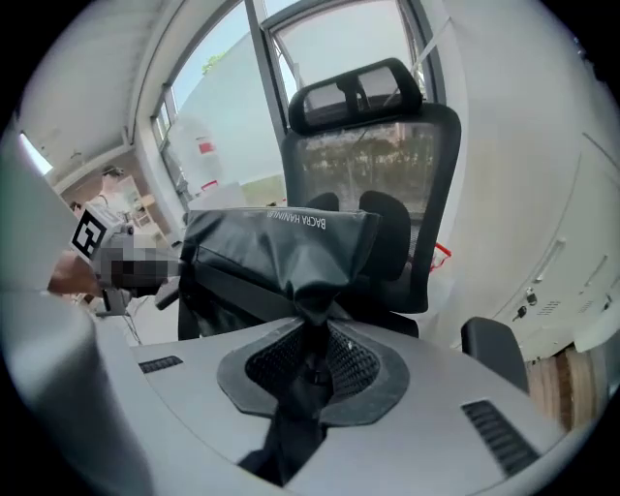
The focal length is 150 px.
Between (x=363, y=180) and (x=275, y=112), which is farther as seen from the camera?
(x=275, y=112)

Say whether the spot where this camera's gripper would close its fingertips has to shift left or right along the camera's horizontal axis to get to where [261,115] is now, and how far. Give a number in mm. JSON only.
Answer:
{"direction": "left", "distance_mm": 381}

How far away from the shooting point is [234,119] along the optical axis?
893 millimetres

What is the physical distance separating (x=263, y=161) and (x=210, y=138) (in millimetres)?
480

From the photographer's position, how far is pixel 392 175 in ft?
0.996

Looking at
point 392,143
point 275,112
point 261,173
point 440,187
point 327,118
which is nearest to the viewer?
point 440,187

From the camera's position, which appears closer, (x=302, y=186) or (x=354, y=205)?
(x=354, y=205)

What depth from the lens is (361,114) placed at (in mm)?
290

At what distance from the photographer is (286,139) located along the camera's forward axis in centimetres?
43.4

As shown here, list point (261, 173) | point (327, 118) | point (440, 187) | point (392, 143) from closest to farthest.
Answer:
point (440, 187)
point (392, 143)
point (327, 118)
point (261, 173)

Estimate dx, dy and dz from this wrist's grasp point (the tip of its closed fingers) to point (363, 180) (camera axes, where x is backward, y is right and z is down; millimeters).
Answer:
(-235, 132, -220)

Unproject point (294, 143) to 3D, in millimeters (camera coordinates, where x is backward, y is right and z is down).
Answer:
(-423, -68, -341)

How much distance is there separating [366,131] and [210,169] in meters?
0.874

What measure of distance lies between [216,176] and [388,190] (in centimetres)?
94.9

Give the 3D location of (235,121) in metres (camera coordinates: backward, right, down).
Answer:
(-0.903, -0.654, -1.040)

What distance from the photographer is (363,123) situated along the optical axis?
305mm

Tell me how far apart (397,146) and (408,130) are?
50 mm

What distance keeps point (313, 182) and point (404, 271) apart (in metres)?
0.358

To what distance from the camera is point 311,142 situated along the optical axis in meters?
0.392

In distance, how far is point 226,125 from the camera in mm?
931

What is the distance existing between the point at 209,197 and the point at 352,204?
794 millimetres

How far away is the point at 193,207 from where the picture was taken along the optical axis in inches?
30.51

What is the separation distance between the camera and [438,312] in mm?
389

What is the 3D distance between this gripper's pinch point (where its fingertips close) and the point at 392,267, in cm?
32.0

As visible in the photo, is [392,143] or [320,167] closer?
[392,143]

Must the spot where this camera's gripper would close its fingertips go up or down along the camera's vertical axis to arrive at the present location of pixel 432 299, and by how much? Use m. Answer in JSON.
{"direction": "down", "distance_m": 0.137}

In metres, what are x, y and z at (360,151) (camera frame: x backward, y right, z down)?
(-0.330, 0.121, -0.246)
